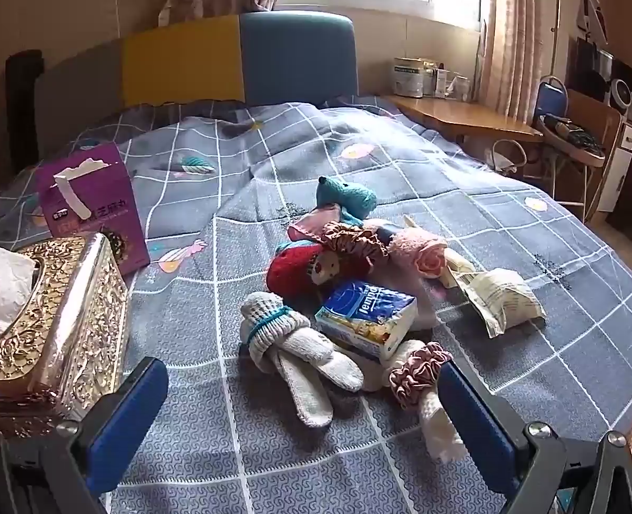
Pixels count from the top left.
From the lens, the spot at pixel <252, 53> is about 85.1 cm away.
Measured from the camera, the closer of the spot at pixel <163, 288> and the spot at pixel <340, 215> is the spot at pixel <163, 288>.
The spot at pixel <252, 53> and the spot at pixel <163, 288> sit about 85.1 cm from each other.
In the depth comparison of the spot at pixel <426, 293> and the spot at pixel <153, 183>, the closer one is the spot at pixel <426, 293>.
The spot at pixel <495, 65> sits 115.8 cm from the camera.
